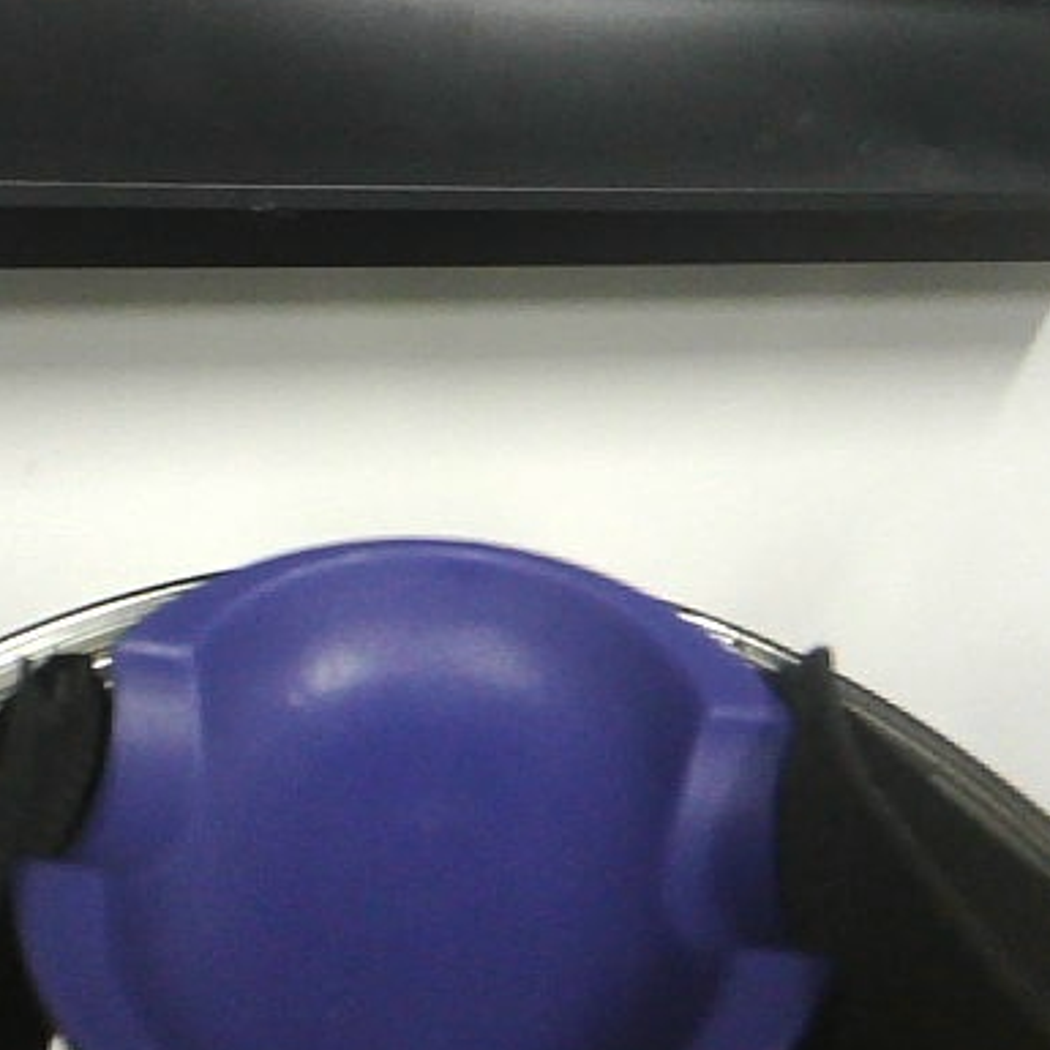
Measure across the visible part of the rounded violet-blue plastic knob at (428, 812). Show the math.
Real size ≈ 5.2 cm
Edge pixels: (91, 812), (773, 812)
Apparent size = 773 − 91 = 682 px
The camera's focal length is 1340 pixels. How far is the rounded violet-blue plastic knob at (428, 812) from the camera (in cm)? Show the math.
Distance = focal length × real size / apparent size = 1340 × 5.2 / 682 = 10.2 cm
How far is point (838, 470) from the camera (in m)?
0.49
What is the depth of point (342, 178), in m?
0.36
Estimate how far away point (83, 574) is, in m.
0.42
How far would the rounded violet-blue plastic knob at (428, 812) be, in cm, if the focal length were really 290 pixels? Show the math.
Distance = focal length × real size / apparent size = 290 × 5.2 / 682 = 2.2 cm
